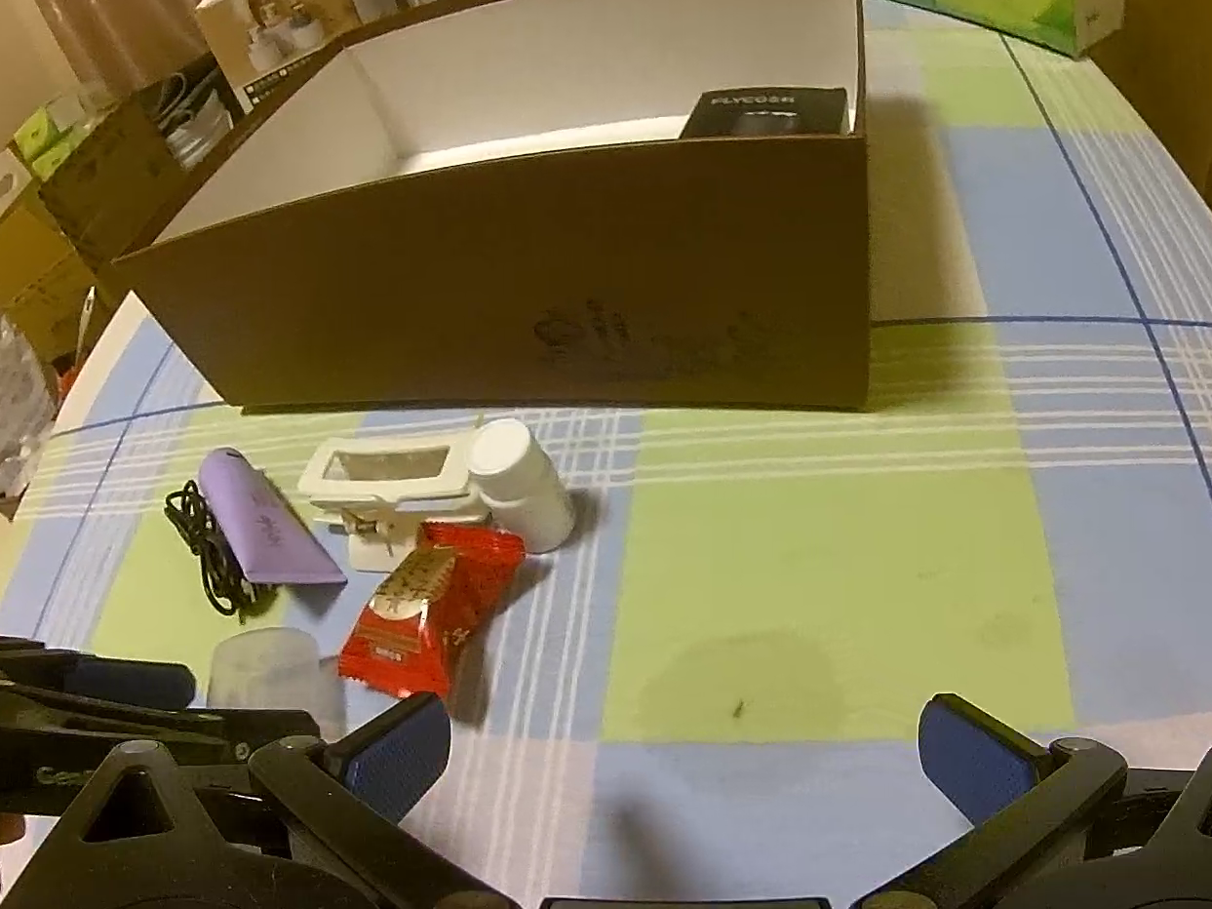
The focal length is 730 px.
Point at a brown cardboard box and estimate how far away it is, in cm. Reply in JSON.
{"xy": [472, 204], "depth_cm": 21.3}
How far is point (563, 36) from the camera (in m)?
0.37
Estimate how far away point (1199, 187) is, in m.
0.63
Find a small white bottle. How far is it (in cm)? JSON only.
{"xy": [516, 477], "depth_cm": 23.3}
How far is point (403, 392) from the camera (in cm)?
31.4
